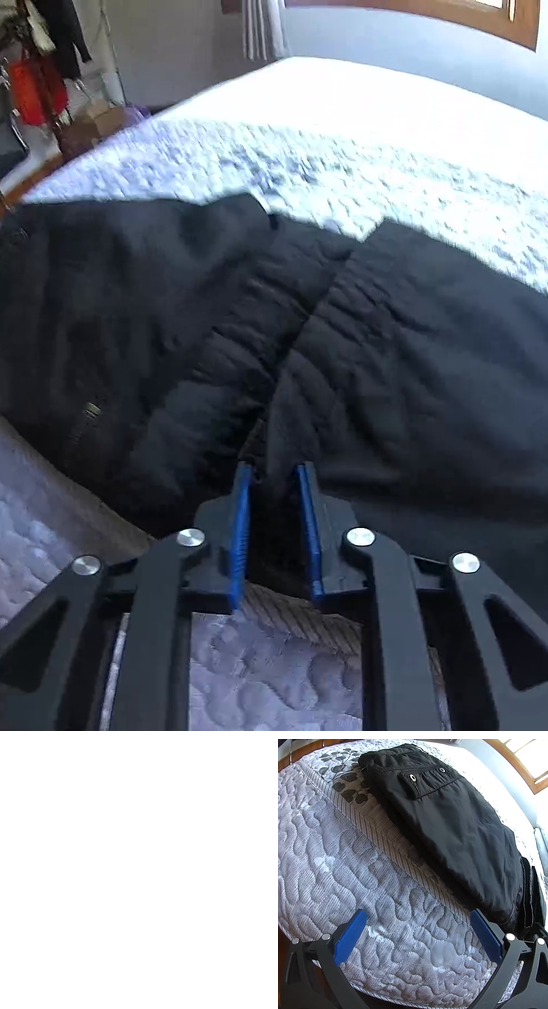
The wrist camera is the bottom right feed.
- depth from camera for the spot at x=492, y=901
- Somewhere near 186 millimeters.
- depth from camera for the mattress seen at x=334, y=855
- Somewhere near 146 millimeters.
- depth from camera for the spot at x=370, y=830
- Somewhere near 176 millimeters.
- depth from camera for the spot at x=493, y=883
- Somewhere near 193 millimeters.
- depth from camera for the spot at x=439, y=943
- Somewhere near 175 millimeters.
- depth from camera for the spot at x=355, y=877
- Somewhere near 153 millimeters.
